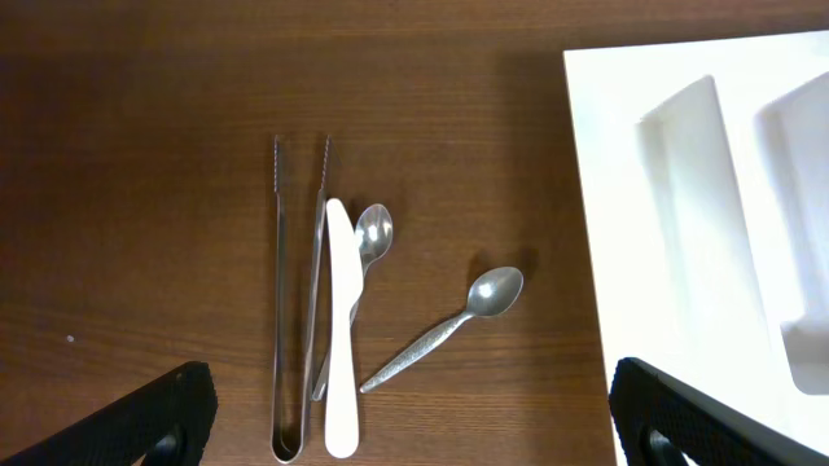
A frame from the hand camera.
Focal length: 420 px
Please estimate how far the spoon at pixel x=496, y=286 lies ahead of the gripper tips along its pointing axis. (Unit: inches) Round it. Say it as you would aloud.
Six inches
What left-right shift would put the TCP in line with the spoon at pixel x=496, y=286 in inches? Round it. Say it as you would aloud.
Right: two inches
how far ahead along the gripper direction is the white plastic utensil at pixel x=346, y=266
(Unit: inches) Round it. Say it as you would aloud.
Seven inches
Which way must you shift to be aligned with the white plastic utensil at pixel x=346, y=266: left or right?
Left
